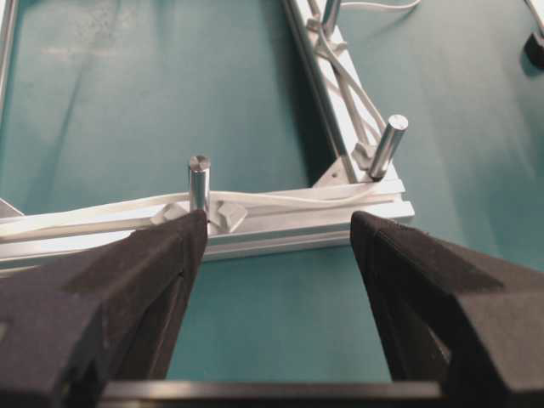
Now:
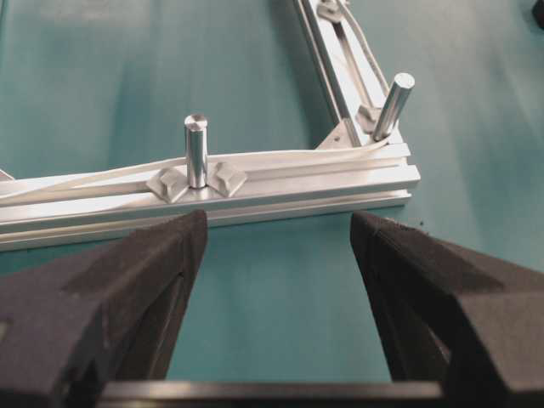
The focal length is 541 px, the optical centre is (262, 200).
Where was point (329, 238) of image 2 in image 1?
[327, 271]
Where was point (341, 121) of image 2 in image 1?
[338, 157]
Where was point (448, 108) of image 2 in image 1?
[443, 145]
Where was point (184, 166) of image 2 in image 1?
[187, 202]
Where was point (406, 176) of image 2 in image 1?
[401, 211]
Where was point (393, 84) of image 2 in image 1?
[388, 125]
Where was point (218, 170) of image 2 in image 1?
[219, 206]
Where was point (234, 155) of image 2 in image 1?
[235, 192]
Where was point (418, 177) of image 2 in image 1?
[412, 212]
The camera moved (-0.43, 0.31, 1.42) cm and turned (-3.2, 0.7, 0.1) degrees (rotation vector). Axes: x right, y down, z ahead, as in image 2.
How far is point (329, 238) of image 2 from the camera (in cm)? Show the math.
Match in image 1: (327, 271)
Lens distortion: small
Without the rotation = (327, 271) rotated by (3.2, -0.7, -0.1) degrees = (320, 240)
Disparity in x = 320 - 329 = -9 px, too small to triangulate
Depth ≈ 34.1 cm
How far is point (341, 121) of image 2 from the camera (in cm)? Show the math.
Match in image 1: (338, 157)
Lens distortion: small
Without the rotation = (338, 157) rotated by (3.2, -0.7, -0.1) degrees = (332, 126)
Disparity in x = 332 - 341 = -9 px, too small to triangulate
Depth ≈ 37.0 cm
